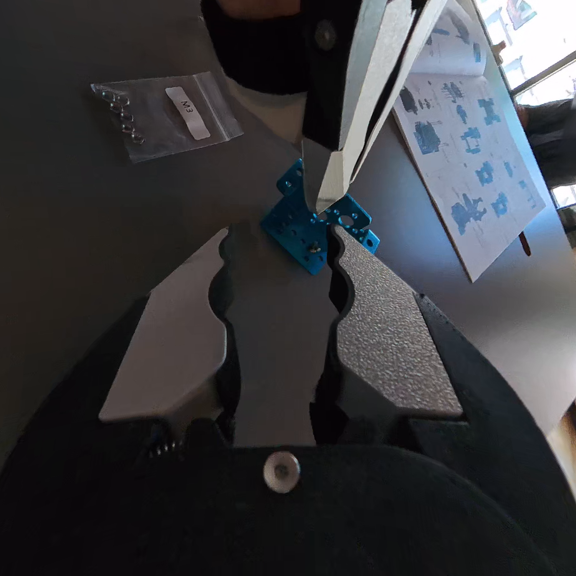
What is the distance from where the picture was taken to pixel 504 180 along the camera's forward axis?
0.37m

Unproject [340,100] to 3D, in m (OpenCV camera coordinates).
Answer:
(0.014, -0.048, 0.074)

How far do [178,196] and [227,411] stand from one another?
10.0 centimetres

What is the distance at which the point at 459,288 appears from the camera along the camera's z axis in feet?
0.87

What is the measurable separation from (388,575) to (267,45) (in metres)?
0.11

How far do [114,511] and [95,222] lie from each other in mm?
108

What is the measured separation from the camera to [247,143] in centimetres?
17.1

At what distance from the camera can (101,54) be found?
134 mm

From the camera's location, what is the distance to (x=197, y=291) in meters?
0.10

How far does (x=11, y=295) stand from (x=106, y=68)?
0.11 metres

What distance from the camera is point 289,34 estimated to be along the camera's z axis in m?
0.07

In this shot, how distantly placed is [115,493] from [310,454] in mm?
31

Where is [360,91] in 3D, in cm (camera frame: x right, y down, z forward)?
(2.0, -5.5, 8.1)

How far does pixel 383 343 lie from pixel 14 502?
0.07 m

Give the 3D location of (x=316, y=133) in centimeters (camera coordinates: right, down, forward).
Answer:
(0.9, -5.0, 9.5)

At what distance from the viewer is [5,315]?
105mm

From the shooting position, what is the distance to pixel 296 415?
15.9 centimetres

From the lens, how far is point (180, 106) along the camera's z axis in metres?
0.15
